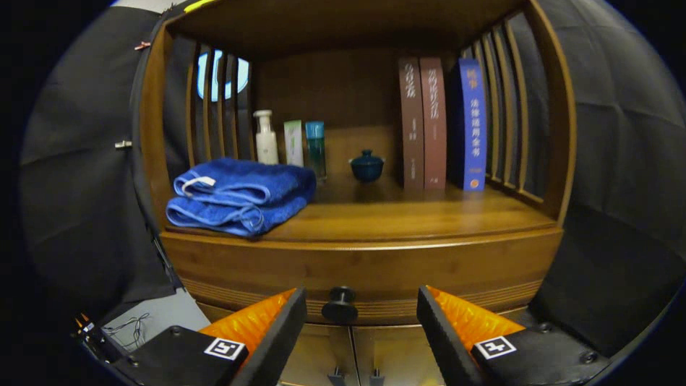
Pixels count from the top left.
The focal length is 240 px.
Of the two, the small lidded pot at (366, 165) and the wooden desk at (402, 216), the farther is the small lidded pot.
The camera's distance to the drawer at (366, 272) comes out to 8.9 inches.
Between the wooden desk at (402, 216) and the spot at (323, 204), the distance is 4.9 inches.
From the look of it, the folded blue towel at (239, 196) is 10.5 inches from the camera.
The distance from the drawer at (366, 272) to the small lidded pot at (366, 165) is 10.3 inches.
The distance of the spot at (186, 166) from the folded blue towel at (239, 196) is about 37.5 inches.
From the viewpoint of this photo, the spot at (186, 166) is 37.7 inches away.
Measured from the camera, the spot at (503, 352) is 1.9 inches away.
